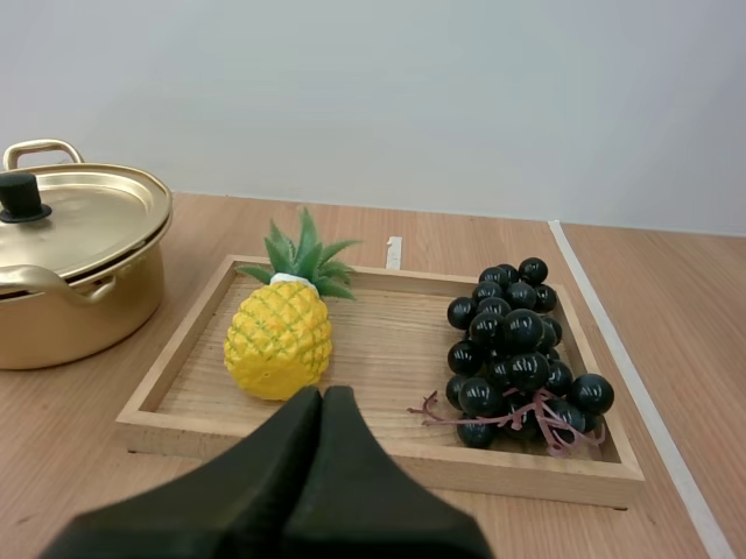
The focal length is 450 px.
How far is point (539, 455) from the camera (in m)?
0.223
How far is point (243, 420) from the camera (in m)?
0.250
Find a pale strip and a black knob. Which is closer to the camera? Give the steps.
Pale strip: pixel (705, 524), depth ≈ 22.3 cm
Black knob: pixel (19, 189), depth ≈ 27.0 cm
Comparison: 22.3 < 27.0
Closer to the camera: pale strip
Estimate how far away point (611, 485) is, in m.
0.219
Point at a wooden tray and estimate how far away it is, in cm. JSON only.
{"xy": [188, 410], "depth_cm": 25.3}
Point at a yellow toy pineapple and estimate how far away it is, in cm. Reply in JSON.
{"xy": [278, 342], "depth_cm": 22.8}
